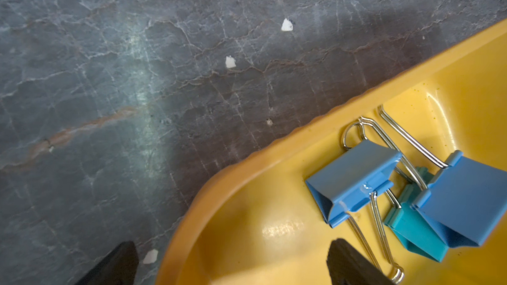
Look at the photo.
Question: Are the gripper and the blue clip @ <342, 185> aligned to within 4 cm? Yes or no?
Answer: no

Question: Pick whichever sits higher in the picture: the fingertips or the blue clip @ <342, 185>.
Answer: the blue clip @ <342, 185>

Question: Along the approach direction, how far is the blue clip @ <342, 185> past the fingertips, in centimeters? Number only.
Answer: 3.3

